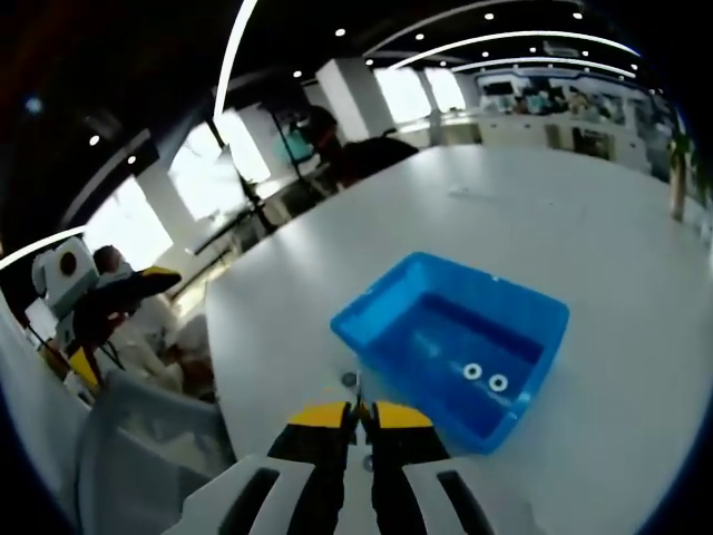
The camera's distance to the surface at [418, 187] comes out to 22.8 in.
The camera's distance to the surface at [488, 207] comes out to 14.8 in.
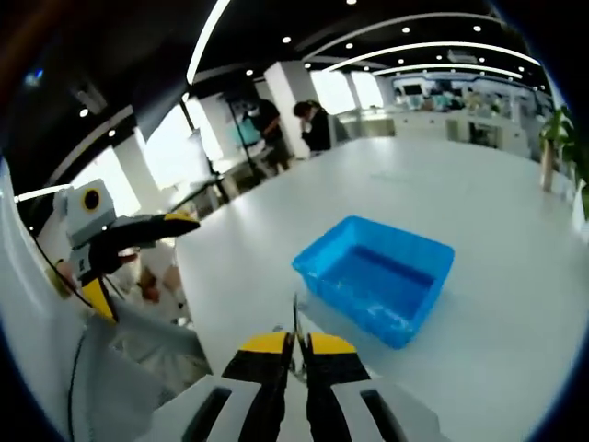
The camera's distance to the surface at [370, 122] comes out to 105.2 in.
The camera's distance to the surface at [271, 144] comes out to 90.1 in.
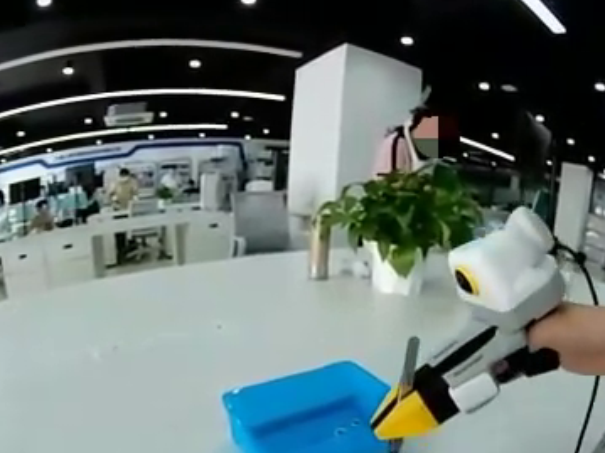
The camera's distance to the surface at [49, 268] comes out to 82.1 in.
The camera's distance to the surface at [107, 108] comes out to 181.8 in.
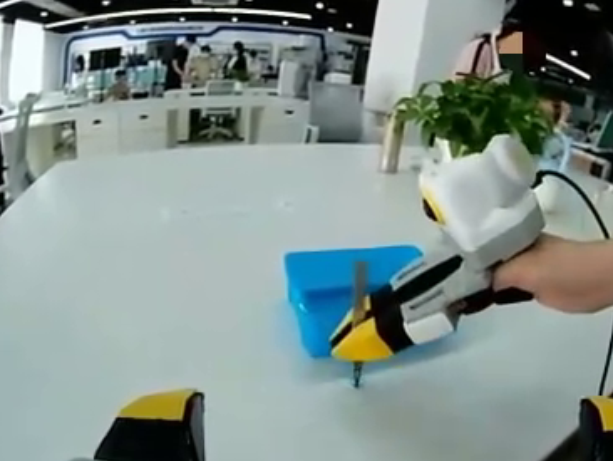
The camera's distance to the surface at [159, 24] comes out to 183.1 in.
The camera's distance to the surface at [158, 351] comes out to 12.7 in.
